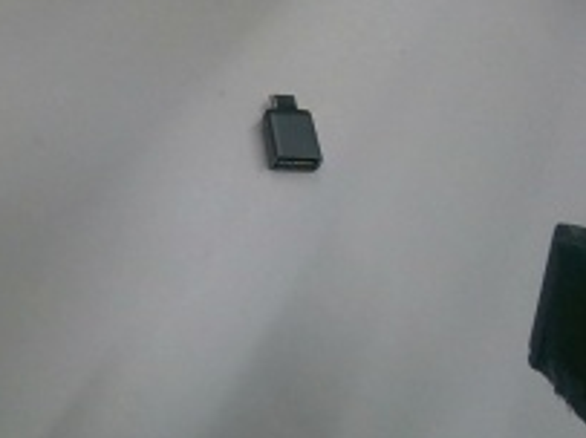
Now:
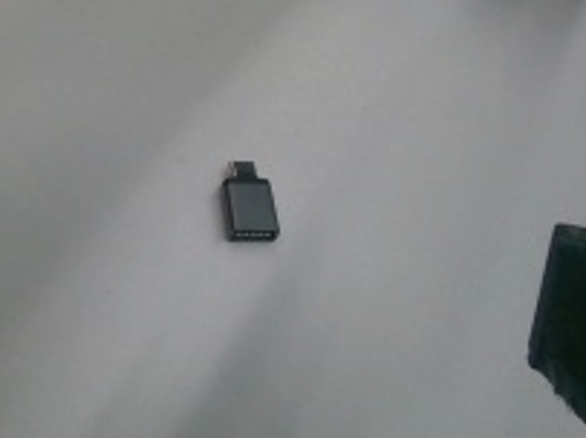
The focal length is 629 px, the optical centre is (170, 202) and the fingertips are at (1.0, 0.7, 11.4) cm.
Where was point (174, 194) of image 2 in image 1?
[214, 125]
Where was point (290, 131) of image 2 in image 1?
[327, 70]
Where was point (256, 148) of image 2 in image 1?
[294, 85]
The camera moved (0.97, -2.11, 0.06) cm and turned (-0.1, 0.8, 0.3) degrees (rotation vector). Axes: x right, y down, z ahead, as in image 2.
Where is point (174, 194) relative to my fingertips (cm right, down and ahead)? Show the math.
Match in image 1: (214, 125)
Lens distortion: small
Corrected for the turn = (214, 125) rotated by (0.1, -0.8, -0.3) degrees = (205, 124)
Disparity in y = 124 − 194 = -70 px
Pixels from centre = 124 − 202 = -78 px
Depth = (focal length × move down − pixels from centre × move ahead) / disparity = (629 × (-2.11) − (-78) × 0.06) / (-70) = (-1327.19 − (-4.68)) / (-70) = -1322.51 / (-70) = 18.9 cm
Right of the camera = (x − centre x) × depth / focal length = (174 − 170) × 18.9 / 629 = 0.1 cm
Down from the camera = (y − centre y) × depth / focal length = (194 − 202) × 18.9 / 629 = -0.2 cm
Offset = (right, down, depth) − fingertips = (0.1, -0.2, 18.9) − (1.0, 0.7, 11.4) = (-0.9, -0.9, 7.5) cm
Between the fingers? no
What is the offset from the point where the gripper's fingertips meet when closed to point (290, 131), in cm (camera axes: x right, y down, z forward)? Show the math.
Match in image 1: (327, 70)
Lens distortion: small
Corrected for the turn = (327, 70) rotated by (0.1, -0.8, -0.3) degrees = (317, 69)
Disparity in y = 69 − 131 = -62 px
Pixels from centre = 69 − 202 = -133 px
Depth = (focal length × move down − pixels from centre × move ahead) / disparity = (629 × (-2.11) − (-133) × 0.06) / (-62) = (-1327.19 − (-7.98)) / (-62) = -1319.21 / (-62) = 21.3 cm
Right of the camera = (x − centre x) × depth / focal length = (290 − 170) × 21.3 / 629 = 4.1 cm
Down from the camera = (y − centre y) × depth / focal length = (131 − 202) × 21.3 / 629 = -2.4 cm
Offset = (right, down, depth) − fingertips = (4.1, -2.4, 21.3) − (1.0, 0.7, 11.4) = (3.1, -3.1, 9.9) cm
Between the fingers? no
